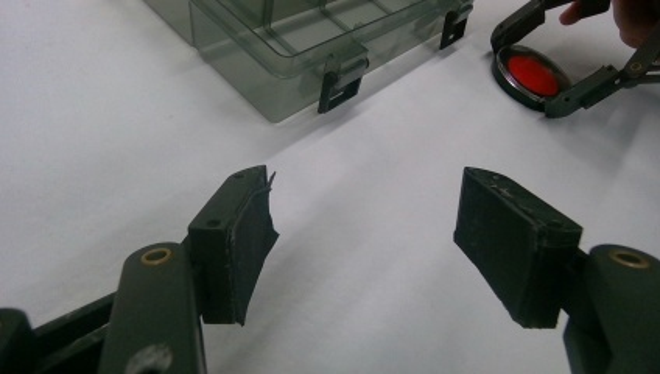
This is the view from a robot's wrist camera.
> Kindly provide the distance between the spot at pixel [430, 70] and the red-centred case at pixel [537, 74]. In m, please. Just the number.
0.086
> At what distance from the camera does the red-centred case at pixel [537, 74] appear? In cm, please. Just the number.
24.5
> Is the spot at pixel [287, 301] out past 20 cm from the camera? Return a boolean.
false
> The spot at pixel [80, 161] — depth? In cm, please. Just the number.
13.5
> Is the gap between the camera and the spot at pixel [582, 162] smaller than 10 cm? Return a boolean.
false
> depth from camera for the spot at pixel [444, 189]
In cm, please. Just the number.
17.6
